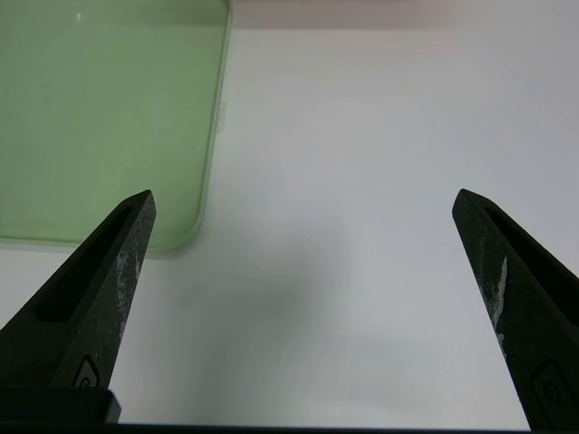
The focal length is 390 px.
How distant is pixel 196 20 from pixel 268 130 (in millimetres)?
142

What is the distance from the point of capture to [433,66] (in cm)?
35.0

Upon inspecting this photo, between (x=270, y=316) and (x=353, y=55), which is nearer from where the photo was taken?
(x=270, y=316)

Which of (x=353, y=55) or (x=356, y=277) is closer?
(x=356, y=277)

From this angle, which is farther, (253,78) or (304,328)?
(253,78)

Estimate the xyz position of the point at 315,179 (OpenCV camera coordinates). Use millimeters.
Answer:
(21, -30, 317)

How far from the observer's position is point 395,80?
346 millimetres

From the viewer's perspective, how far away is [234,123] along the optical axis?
33.6cm

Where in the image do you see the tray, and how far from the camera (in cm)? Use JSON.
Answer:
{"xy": [90, 120], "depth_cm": 33.9}

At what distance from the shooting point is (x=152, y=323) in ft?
0.923

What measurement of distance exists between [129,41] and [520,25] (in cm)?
36.1

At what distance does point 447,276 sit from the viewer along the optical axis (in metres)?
0.289

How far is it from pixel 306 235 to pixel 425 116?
0.145 metres

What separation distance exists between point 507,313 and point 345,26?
0.340 metres

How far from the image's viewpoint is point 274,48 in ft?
1.187

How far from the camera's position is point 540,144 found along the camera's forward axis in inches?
12.69

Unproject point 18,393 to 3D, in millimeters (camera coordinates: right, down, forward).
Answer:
(-40, 26, 55)

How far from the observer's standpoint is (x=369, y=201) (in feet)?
1.014
